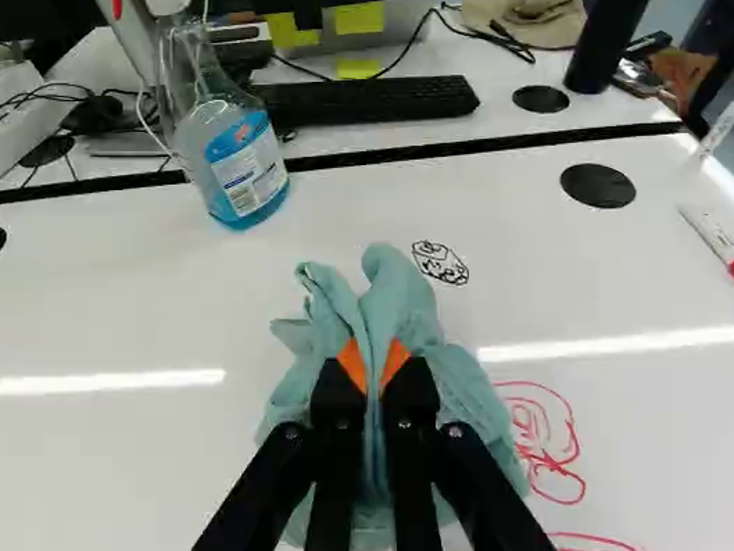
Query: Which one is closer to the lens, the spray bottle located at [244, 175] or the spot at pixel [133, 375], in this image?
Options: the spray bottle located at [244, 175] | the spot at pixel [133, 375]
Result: the spot at pixel [133, 375]
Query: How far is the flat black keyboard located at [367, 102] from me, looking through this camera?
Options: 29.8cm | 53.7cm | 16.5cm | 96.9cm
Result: 53.7cm
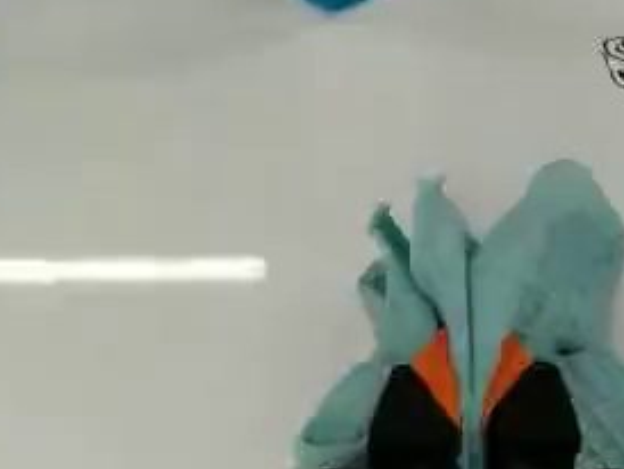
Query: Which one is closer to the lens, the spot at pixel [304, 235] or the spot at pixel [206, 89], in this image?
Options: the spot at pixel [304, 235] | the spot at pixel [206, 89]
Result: the spot at pixel [304, 235]
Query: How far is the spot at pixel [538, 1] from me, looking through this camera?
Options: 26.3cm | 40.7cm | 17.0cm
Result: 40.7cm
